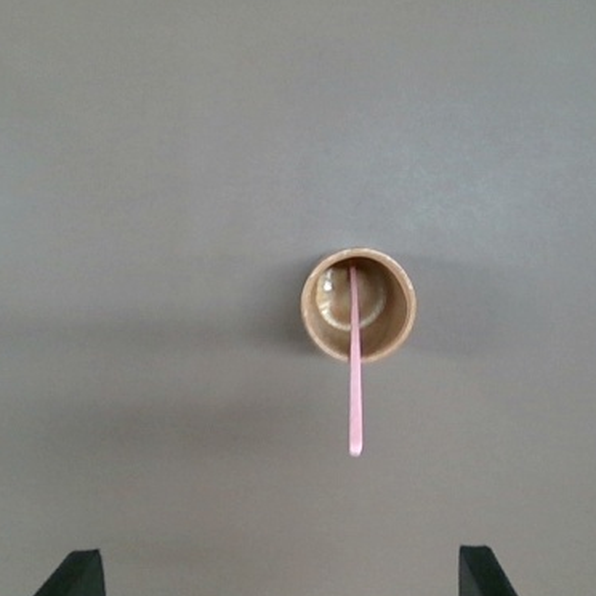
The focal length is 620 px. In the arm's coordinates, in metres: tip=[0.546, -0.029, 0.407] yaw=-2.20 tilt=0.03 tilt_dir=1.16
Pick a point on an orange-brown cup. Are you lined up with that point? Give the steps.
Orange-brown cup: pixel (327, 303)
Where the gripper would land: (317, 345)
Offset right in the picture ~ 0.009 m
Offset up in the picture ~ 0.039 m
Picture right, in the arm's axes = (cos(yaw), sin(yaw)) = (cos(-2.20), sin(-2.20)) = (-0.589, -0.808)
Picture up, in the arm's axes = (-sin(yaw), cos(yaw)) = (0.808, -0.589)
Move = offset right * picture right + offset up * picture up = 0.009 * (-0.589, -0.808) + 0.039 * (0.808, -0.589) = (0.026, -0.030) m
New position = tip + move = (0.546, -0.029) + (0.026, -0.030) = (0.572, -0.059) m
Distance to move = sqrt(0.026**2 + (-0.030)**2) = 0.040 m
Lined up (within 0.02 m)? 0.040 >= 0.02, so no
